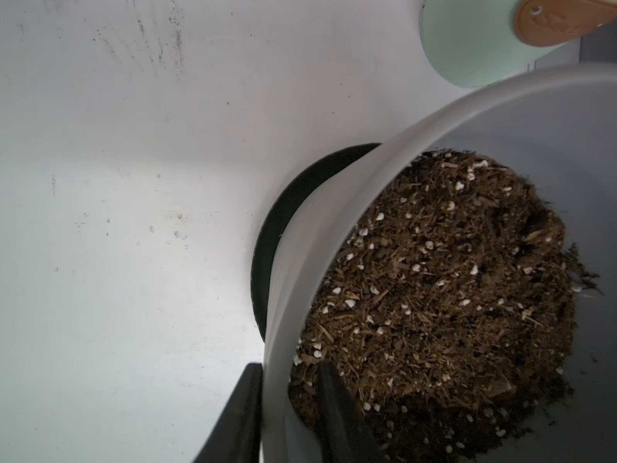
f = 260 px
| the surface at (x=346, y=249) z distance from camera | 12.7 centimeters |
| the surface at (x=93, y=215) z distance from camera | 21.5 centimeters |
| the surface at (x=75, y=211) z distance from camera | 21.3 centimeters |
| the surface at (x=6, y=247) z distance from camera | 20.8 centimeters |
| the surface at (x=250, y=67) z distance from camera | 22.3 centimeters |
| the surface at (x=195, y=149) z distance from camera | 22.2 centimeters |
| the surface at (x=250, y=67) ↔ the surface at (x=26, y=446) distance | 38.5 centimeters |
